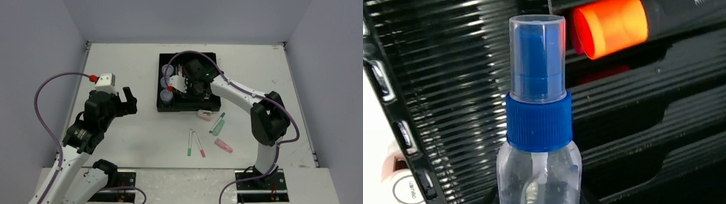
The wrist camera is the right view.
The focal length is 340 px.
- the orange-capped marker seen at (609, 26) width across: 1.0 in
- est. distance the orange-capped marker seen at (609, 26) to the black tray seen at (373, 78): 4.4 in
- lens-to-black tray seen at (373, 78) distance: 5.3 in
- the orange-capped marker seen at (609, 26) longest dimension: 1.6 in
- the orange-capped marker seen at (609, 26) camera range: 6.6 in
